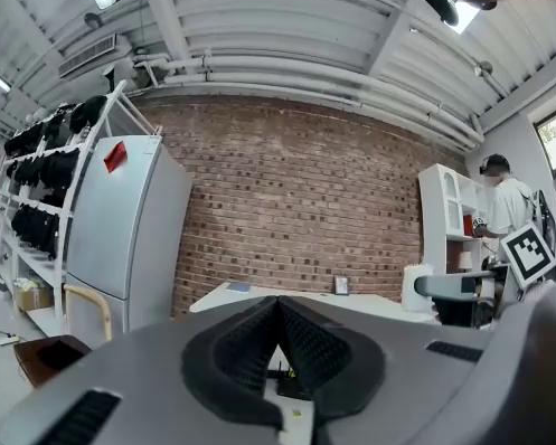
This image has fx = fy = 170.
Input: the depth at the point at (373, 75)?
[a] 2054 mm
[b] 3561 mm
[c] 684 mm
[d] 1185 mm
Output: d
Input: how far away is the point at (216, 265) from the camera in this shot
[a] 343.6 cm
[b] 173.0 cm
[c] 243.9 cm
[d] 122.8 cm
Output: d
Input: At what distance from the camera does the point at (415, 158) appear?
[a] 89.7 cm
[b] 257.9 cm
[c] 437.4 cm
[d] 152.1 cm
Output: d
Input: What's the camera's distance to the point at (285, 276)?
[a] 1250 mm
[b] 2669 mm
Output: a
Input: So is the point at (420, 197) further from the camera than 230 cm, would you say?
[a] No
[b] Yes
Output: a
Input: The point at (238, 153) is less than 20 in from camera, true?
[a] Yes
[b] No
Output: b
